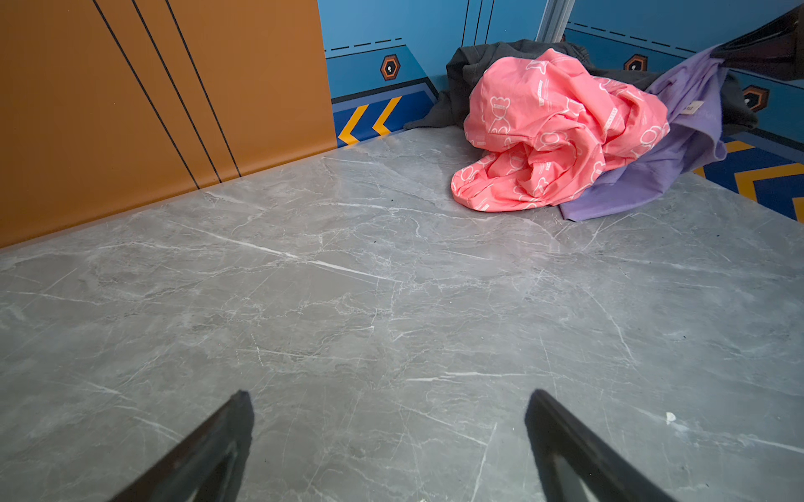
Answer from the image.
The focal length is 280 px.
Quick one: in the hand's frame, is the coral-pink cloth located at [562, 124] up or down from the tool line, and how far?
56 mm up

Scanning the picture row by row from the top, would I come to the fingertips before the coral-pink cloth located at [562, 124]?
no

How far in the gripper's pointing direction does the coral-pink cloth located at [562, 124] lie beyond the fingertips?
~334 mm

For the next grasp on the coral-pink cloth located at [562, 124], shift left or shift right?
right

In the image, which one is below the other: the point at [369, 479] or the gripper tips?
the point at [369, 479]

